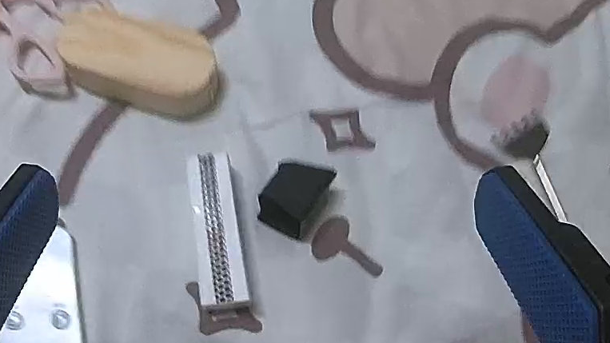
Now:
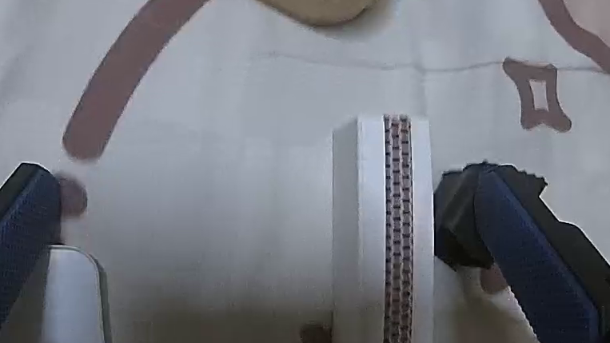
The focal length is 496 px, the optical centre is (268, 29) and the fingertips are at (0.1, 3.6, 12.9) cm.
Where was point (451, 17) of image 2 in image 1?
[267, 96]
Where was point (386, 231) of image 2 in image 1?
[207, 216]
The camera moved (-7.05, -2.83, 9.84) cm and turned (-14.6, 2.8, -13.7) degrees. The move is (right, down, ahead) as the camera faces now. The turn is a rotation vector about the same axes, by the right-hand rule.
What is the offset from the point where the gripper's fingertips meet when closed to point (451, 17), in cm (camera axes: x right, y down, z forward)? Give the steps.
Match in image 1: (267, 96)
Lens distortion: small
With the camera's turn undone = (267, 96) rotated by (14.6, -2.8, 13.7) degrees = (242, -35)
Shift in x = 242 − 451 = -209 px
Pixels from centre = 242 − 268 = -26 px
Depth = (focal length × move right − pixels from centre × move ahead) ÷ shift = (496 × (-7.05) − (-26) × 9.84) ÷ (-209) = (-3496.8 − (-255.84)) ÷ (-209) = -3240.96 ÷ (-209) = 15.5 cm
Right of the camera ≈ 6.0 cm
Down from the camera ≈ -0.4 cm
From the fingertips = (right, down, depth) − fingertips = (6.0, -0.4, 15.5) − (0.1, 3.6, 12.9) = (5.9, -4.0, 2.6) cm
Between the fingers? no
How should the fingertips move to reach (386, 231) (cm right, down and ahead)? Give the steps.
Match in image 1: (207, 216)
Lens distortion: too large to triangulate
Depth by eye ≈ 10.0 cm
Right of the camera ≈ 2.6 cm
Down from the camera ≈ 4.4 cm
From the fingertips = (right, down, depth) − fingertips = (2.6, 4.4, 10.0) − (0.1, 3.6, 12.9) = (2.5, 0.8, -2.9) cm
Between the fingers? maybe
